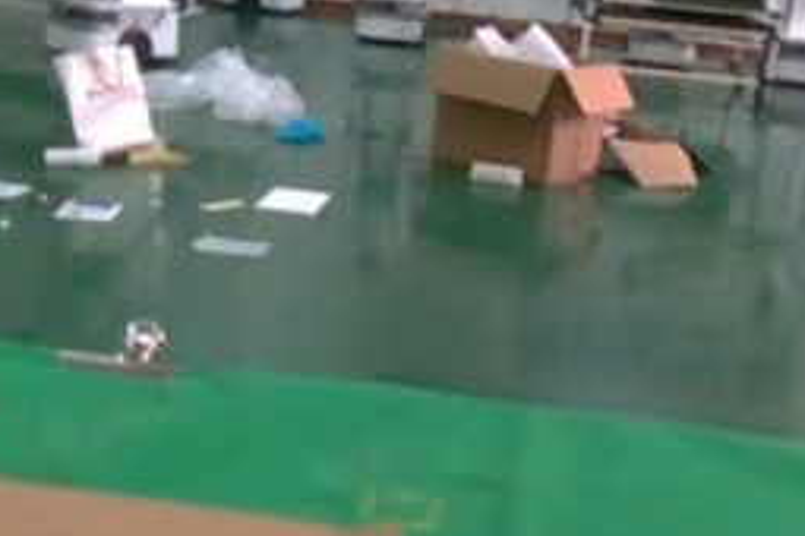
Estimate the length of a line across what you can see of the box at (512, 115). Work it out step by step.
Real span ~ 56.8 cm
Endpoints: (438, 104), (603, 129)
Apparent span = sqrt((603 - 438)**2 + (129 - 104)**2) = 167 px
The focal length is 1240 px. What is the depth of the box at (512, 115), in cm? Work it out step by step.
Distance from the camera = focal length * real span / apparent span = 1240 * 56.8 / 167 = 421.7 cm
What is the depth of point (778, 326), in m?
3.247
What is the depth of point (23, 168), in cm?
373.8
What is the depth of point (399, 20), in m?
5.825
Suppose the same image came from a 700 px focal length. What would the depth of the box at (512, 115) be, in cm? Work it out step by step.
Distance from the camera = focal length * real span / apparent span = 700 * 56.8 / 167 = 238.1 cm
